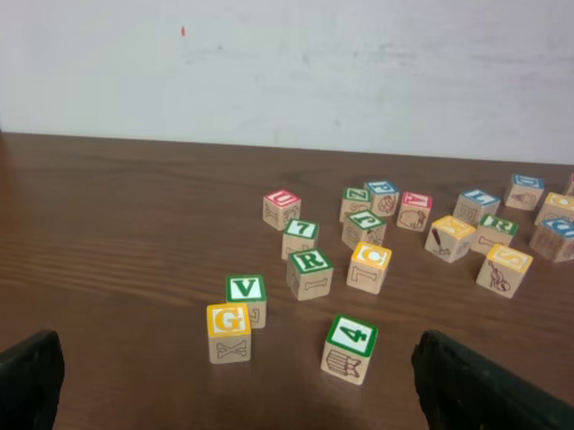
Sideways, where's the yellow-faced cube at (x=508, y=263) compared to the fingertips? About 0.233 m right.
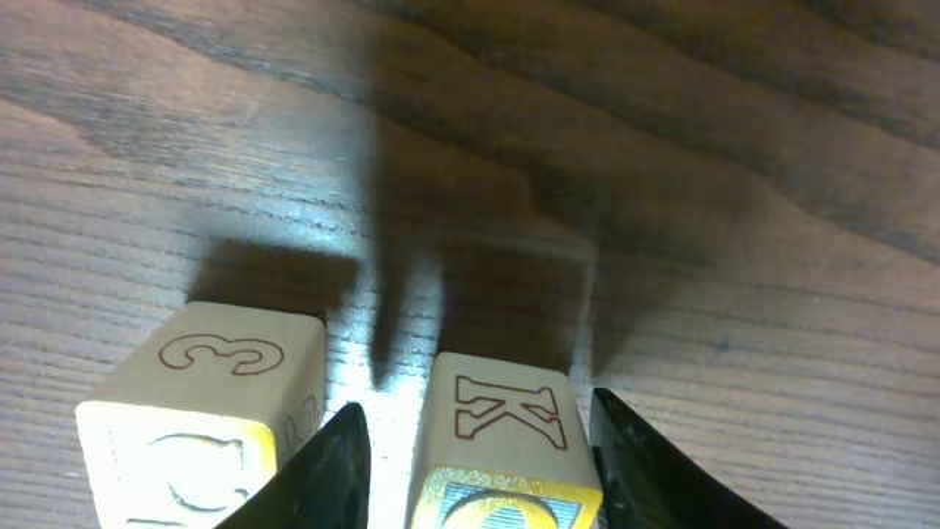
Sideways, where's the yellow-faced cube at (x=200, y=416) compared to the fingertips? About 0.039 m left.
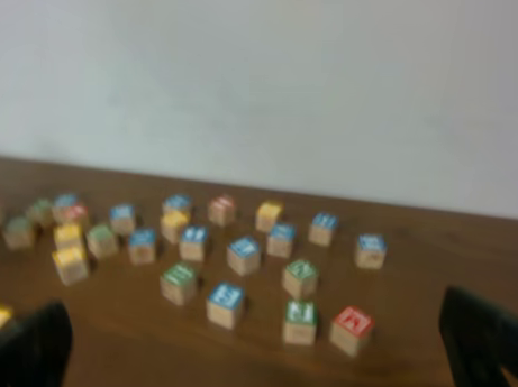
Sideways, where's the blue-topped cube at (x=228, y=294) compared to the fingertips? About 0.020 m left.
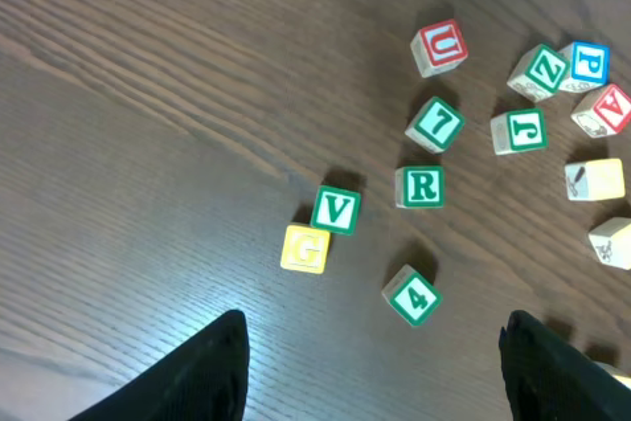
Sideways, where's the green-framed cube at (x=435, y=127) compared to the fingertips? About 0.047 m right.
